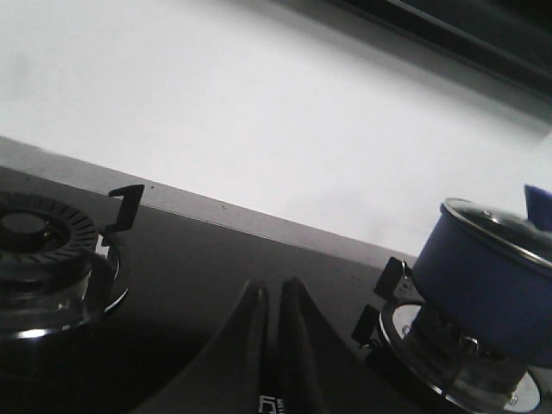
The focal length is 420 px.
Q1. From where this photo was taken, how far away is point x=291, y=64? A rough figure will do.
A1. about 0.56 meters

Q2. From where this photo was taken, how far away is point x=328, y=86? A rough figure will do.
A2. about 0.58 meters

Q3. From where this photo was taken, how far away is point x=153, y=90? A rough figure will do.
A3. about 0.55 meters

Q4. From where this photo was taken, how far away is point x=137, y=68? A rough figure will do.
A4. about 0.54 meters

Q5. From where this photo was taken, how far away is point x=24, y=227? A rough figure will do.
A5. about 0.34 meters

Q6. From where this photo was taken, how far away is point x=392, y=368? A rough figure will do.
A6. about 0.39 meters

